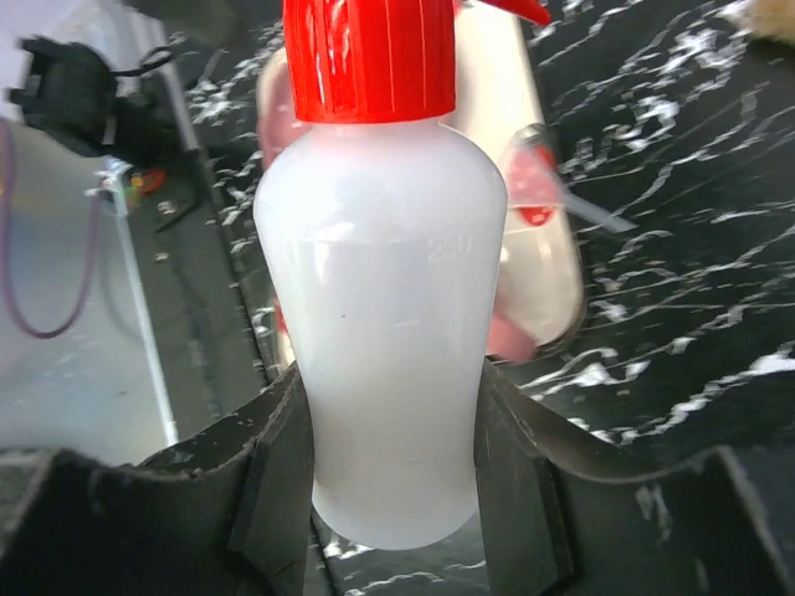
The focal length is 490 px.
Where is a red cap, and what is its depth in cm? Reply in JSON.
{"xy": [370, 61], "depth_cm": 8.3}
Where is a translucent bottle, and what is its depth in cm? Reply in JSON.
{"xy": [379, 211], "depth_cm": 8.7}
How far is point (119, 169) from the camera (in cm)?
58.4
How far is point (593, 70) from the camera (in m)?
0.376
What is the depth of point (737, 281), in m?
0.317
